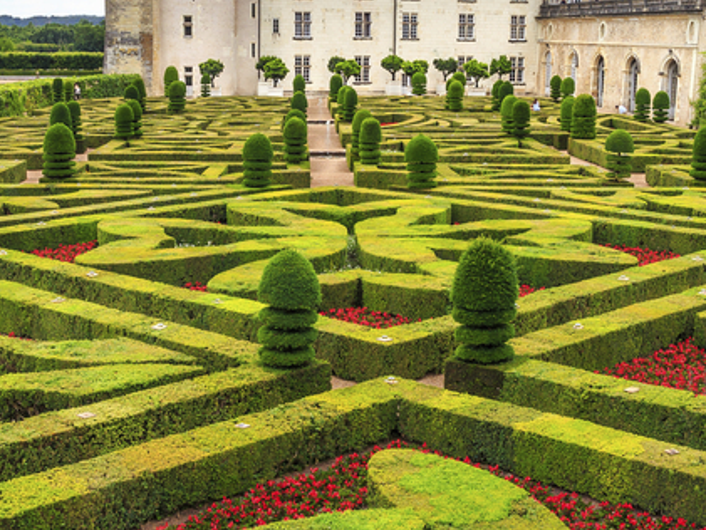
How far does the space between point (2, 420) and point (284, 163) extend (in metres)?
19.0

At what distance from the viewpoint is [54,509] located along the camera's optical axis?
29.1 feet

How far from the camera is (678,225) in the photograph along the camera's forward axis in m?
20.2

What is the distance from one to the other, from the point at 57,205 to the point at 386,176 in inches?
314

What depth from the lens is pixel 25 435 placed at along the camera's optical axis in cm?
995

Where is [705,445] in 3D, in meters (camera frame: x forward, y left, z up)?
(10.56, -3.50, -1.79)

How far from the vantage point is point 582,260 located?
17.0 m

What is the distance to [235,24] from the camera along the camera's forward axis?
6360cm

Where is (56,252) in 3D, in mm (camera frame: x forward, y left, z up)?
(19478, 5382, 222)

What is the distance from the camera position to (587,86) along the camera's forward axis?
6120cm

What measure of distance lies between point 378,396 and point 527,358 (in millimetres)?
2023

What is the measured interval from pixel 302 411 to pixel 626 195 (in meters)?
15.0

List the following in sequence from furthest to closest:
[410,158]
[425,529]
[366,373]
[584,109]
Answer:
[584,109], [410,158], [366,373], [425,529]

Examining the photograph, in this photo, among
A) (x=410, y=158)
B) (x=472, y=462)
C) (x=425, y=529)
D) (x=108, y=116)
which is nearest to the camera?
(x=425, y=529)

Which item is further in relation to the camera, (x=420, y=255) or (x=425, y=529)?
(x=420, y=255)

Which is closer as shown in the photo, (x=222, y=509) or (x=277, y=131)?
(x=222, y=509)

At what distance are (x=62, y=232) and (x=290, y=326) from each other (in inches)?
371

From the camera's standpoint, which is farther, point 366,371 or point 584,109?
point 584,109

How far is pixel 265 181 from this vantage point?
2473 centimetres

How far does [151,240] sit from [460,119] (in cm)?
2652

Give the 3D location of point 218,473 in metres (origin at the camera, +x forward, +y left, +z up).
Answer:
(9.93, 1.25, -1.95)

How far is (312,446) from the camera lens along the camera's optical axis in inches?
420

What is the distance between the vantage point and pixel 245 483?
1013 cm
